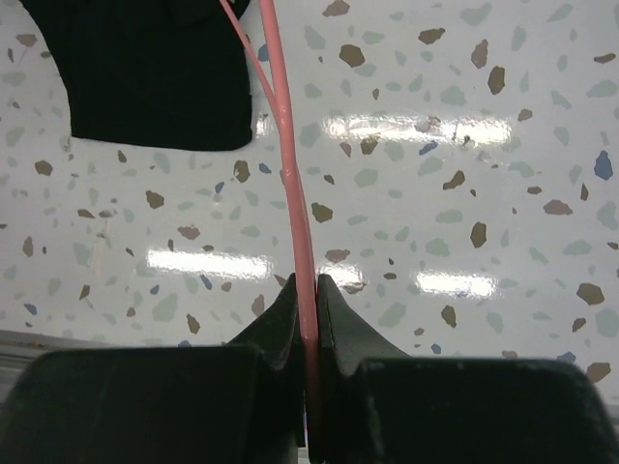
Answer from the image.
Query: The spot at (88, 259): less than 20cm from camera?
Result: No.
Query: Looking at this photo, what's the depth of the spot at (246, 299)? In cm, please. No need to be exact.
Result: 34cm.
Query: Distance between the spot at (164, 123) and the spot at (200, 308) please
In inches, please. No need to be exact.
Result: 7in.
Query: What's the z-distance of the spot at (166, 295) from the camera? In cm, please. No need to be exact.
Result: 35cm.
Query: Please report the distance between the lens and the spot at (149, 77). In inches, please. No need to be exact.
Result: 12in.
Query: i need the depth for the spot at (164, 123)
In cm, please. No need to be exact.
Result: 32cm.
